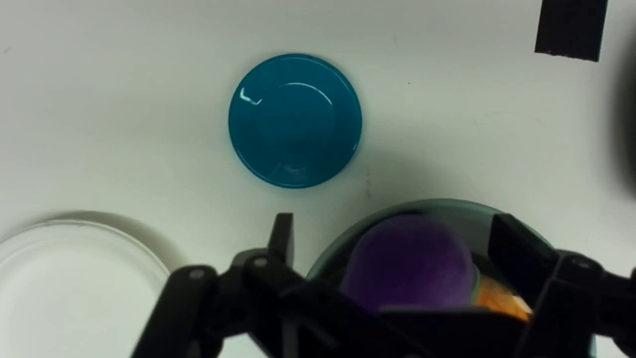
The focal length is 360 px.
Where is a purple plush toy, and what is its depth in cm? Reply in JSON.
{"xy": [412, 261], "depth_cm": 16.7}
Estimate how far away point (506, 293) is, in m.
0.216
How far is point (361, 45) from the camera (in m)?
0.279
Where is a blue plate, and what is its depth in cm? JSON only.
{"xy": [295, 122], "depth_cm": 27.8}
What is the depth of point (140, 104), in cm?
28.0
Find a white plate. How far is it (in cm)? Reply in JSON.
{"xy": [74, 293], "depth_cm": 28.1}
